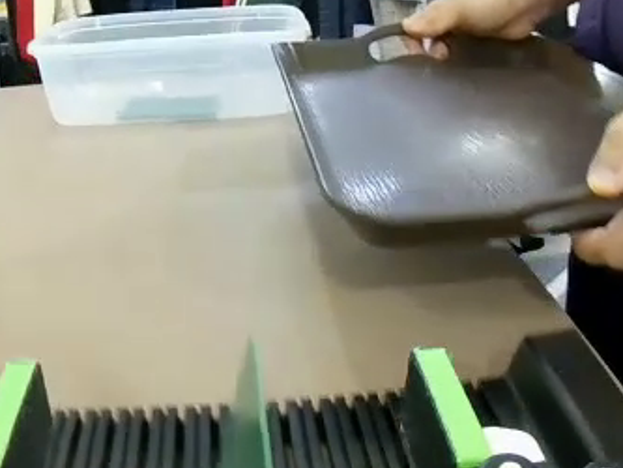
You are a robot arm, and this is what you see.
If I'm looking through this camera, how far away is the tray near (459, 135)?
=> Approx. 48.2 centimetres.
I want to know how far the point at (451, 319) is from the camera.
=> Approx. 40.8 centimetres.
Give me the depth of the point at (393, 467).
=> Approx. 28.0 centimetres.
